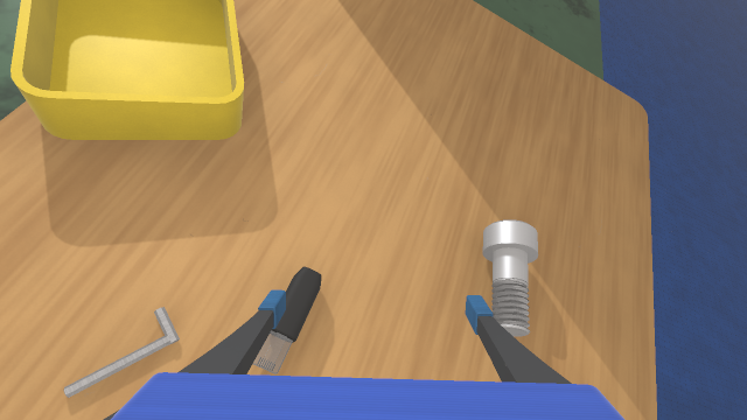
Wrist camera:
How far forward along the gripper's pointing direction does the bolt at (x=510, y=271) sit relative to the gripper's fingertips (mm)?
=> 55 mm
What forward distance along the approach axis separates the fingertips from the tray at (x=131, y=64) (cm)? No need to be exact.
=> 7 cm
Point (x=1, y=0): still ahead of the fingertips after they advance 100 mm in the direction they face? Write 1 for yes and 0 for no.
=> 0
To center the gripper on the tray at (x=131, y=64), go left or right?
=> Left
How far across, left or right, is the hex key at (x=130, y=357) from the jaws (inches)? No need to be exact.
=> 4 in to the left
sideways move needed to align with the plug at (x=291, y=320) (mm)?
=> 38 mm to the left
